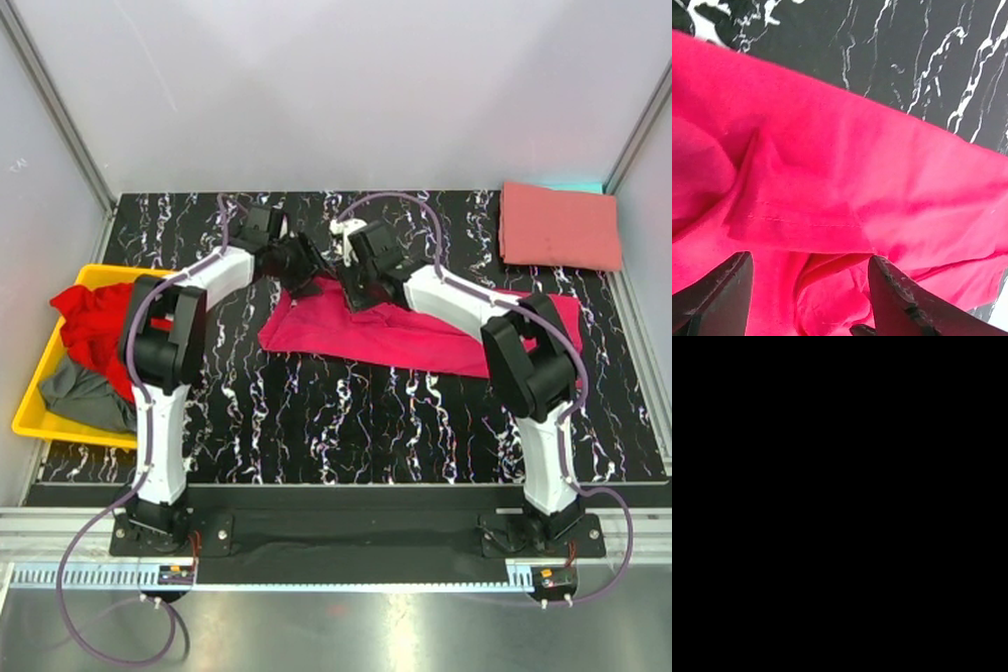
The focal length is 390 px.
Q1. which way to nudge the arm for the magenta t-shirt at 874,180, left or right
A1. My answer: right.

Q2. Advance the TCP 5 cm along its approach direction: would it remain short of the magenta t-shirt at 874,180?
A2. Yes

